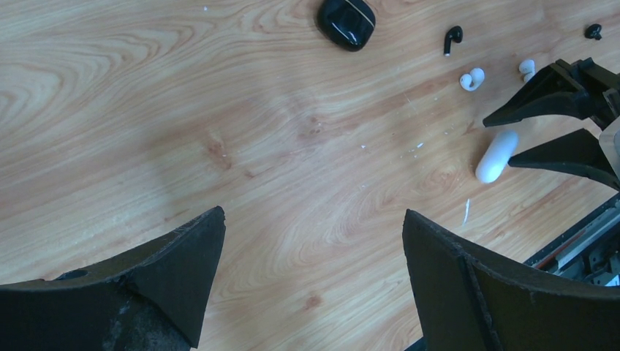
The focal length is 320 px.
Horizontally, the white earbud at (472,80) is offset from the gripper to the right.
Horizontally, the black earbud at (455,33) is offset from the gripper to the right.
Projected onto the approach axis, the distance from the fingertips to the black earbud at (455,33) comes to 25 cm.
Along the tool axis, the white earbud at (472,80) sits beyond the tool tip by 23 cm.
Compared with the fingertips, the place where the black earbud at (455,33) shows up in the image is higher.
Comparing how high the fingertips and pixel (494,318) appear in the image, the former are higher.
